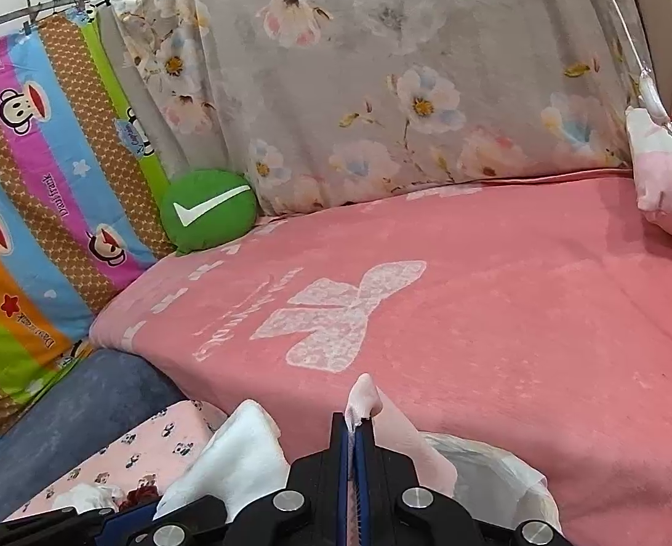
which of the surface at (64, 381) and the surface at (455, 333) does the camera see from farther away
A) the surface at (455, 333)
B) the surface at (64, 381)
B
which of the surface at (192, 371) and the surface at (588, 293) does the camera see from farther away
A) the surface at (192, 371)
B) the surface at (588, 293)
A
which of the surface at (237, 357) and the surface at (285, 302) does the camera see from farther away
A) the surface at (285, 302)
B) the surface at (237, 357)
A
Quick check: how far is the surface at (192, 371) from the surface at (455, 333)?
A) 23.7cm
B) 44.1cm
B
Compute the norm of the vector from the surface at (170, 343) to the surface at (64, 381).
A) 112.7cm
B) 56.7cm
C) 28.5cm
B
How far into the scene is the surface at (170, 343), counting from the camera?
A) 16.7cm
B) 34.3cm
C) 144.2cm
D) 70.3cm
D
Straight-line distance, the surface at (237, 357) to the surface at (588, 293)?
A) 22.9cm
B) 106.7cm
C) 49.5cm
C
